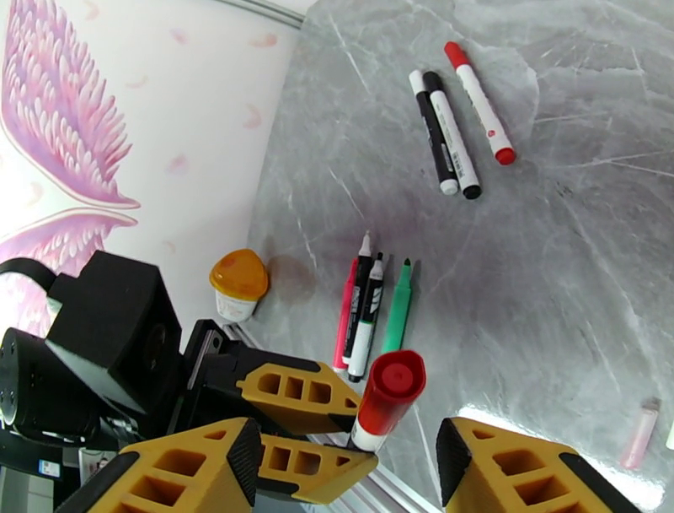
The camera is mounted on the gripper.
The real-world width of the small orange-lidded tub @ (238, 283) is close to 93 mm.
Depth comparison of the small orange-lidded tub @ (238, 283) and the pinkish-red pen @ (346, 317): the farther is the small orange-lidded tub.
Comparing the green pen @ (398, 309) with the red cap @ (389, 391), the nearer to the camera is the red cap.
